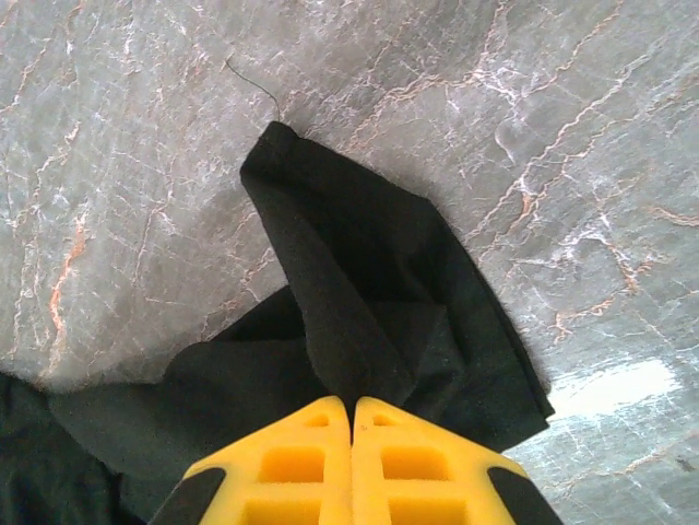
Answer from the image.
Please give distance of the point at (502, 77) from the point at (540, 389). (Unit: cm)
Answer:
12.8 cm
I'd like the distance from the camera to the point at (110, 96). (Unit: cm)
Answer:
21.7 cm
Which one's nearer, the point at (72, 453) or the point at (540, 389)?
Answer:
the point at (540, 389)
